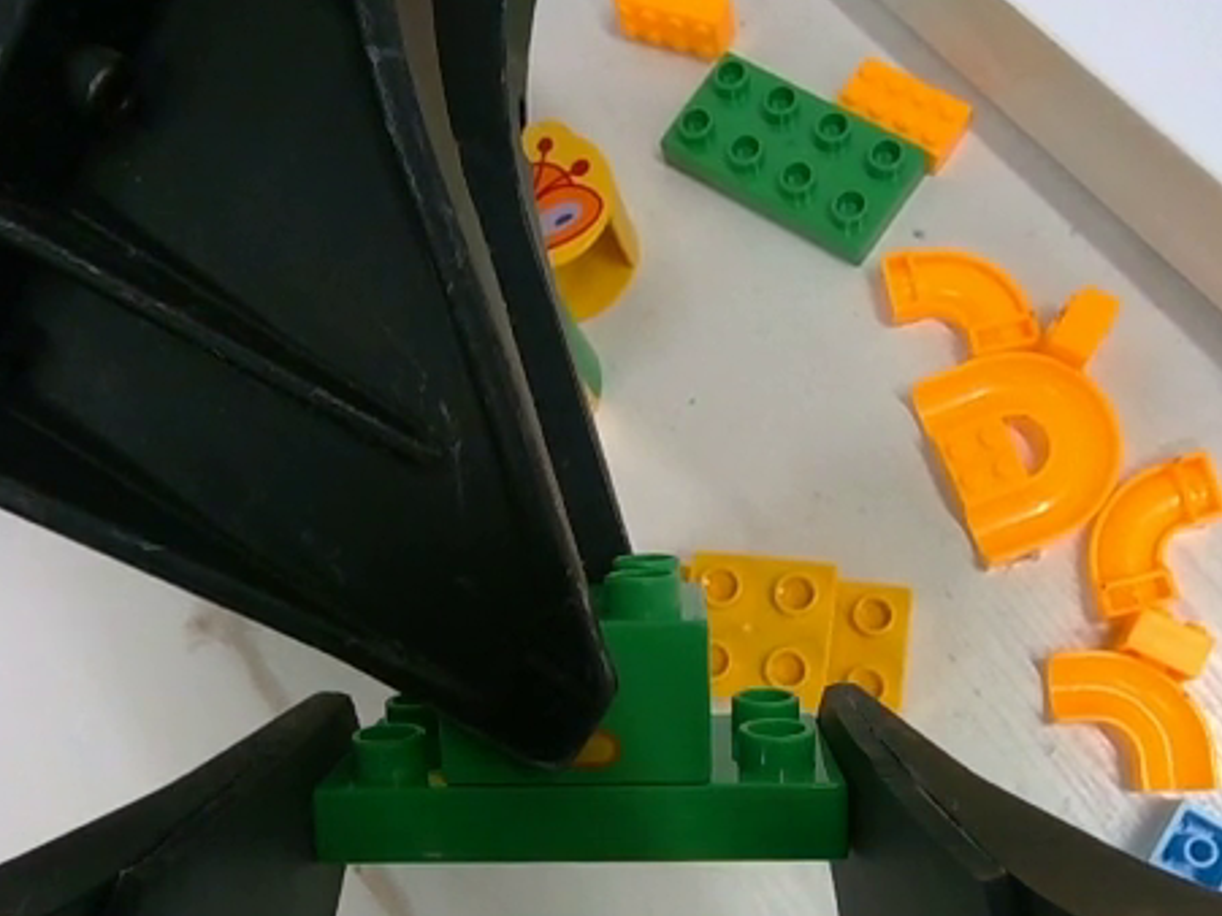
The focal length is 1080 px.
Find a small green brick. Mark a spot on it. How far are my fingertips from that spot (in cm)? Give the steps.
Where the fingertips would meet: pixel (588, 712), depth: about 14.9 cm
Small green brick: pixel (787, 153), depth: about 27.6 cm
Ahead = object depth - fingertip depth = 27.6 - 14.9 = 12.7 cm
Right of the fingertips: about 4.7 cm
Down from the fingertips: about -12.8 cm
Straight-line distance = sqrt(ahead^2 + right^2 + down^2) = sqrt(12.7^2 + 4.7^2 + (-12.8)^2) = 18.6 cm
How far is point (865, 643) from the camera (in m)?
0.237
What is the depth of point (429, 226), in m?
0.103
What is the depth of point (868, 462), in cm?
26.6
